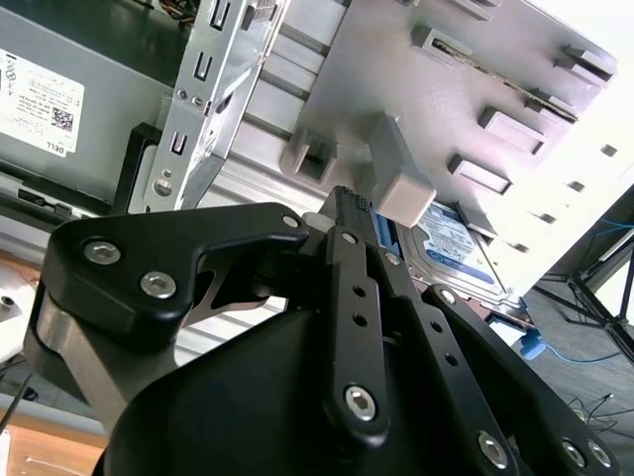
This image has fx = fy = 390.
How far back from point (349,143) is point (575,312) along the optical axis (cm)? ~115.2 centimeters.
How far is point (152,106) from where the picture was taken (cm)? ~19.1 centimeters.
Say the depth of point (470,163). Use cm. ~34.7 centimeters.
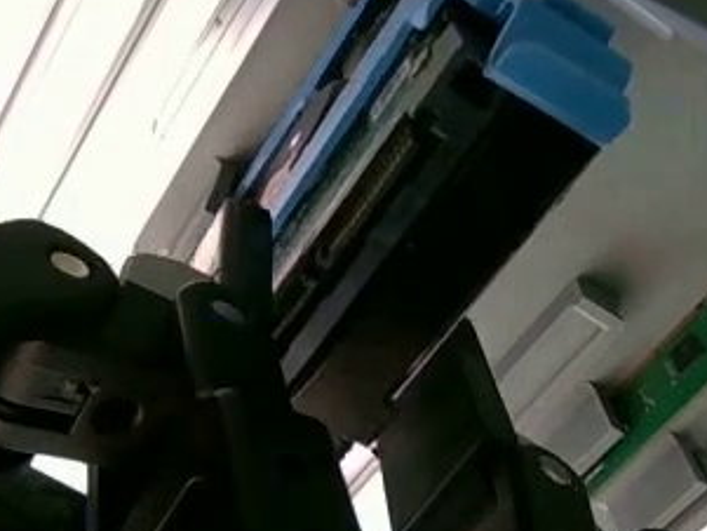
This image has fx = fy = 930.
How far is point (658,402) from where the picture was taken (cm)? ~28.3 centimeters.
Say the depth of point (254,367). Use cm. ~10.3 centimeters.
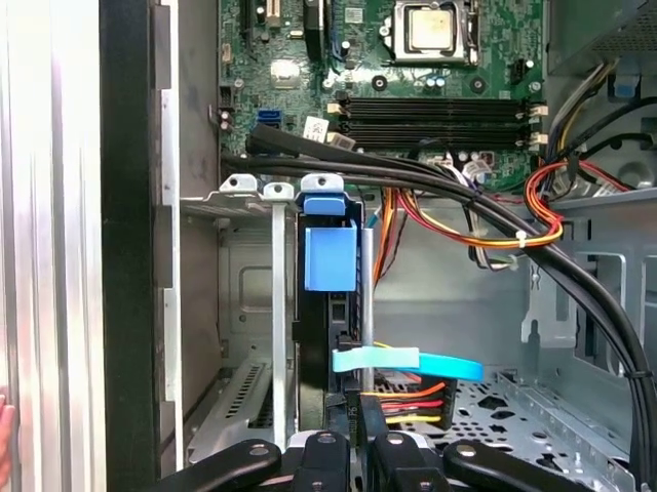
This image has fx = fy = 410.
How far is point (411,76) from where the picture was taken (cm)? ~30.6 centimeters.
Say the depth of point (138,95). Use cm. ~14.7 centimeters.
